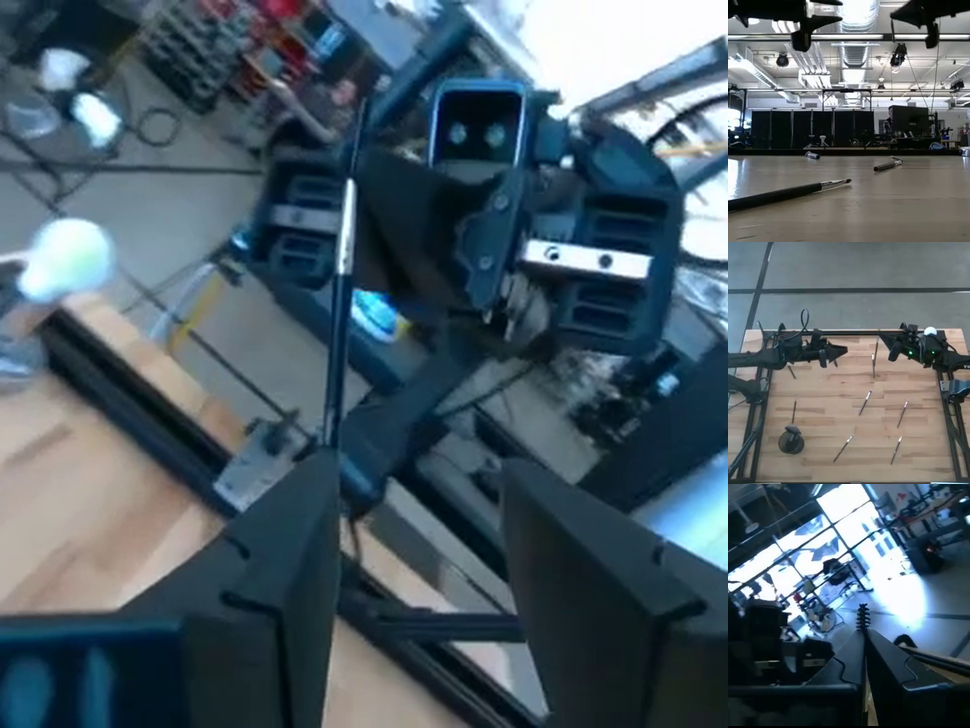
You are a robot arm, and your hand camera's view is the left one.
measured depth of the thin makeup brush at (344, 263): 25 cm.
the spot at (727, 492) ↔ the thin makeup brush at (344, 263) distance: 432 cm.
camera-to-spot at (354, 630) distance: 65 cm.
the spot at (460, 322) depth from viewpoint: 30 cm.
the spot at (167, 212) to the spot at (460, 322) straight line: 384 cm.
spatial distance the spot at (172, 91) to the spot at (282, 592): 584 cm.
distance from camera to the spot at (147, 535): 54 cm.
